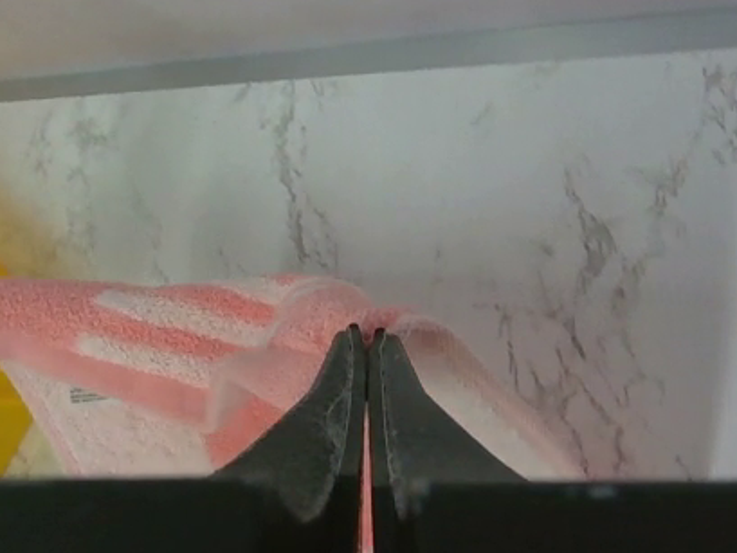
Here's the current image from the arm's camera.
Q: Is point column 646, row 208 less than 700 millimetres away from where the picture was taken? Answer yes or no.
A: Yes
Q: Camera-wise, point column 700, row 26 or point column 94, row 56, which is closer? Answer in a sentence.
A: Point column 700, row 26 is in front.
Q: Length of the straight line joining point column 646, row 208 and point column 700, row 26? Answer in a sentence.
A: I get 81 millimetres.
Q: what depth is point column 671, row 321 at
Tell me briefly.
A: Estimated at 273 millimetres.
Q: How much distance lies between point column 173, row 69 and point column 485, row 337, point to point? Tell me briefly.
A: Straight line: 264 millimetres.
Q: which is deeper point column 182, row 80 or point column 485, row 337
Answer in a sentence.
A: Point column 182, row 80 is deeper.
